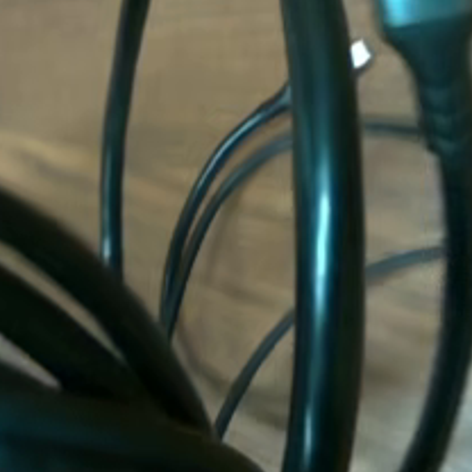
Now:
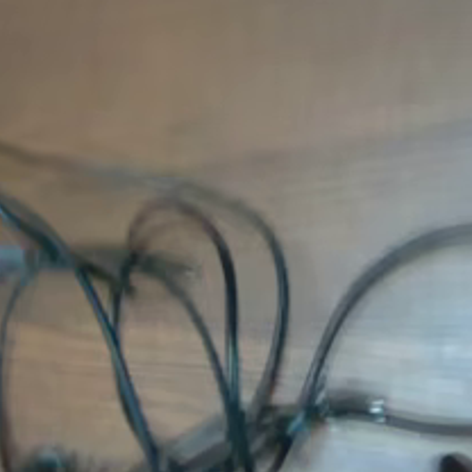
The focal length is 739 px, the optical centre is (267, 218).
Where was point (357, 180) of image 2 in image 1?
out of view
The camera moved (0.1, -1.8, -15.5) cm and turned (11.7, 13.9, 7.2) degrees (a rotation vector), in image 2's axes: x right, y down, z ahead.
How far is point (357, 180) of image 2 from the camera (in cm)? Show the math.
Same point in image 1: out of view, so can't triangulate
Depth: about 40.1 cm
